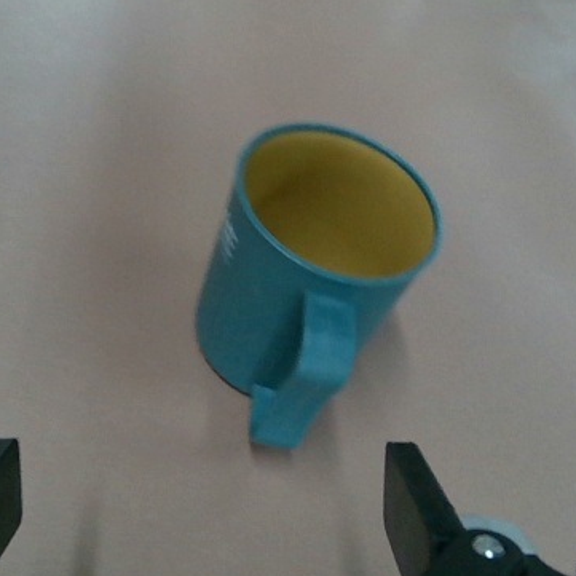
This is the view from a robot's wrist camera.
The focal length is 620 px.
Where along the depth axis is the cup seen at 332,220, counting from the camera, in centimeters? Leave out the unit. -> 28.2
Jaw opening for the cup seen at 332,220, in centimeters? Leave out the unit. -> 6.8
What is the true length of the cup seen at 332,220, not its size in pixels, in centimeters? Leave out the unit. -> 11.8
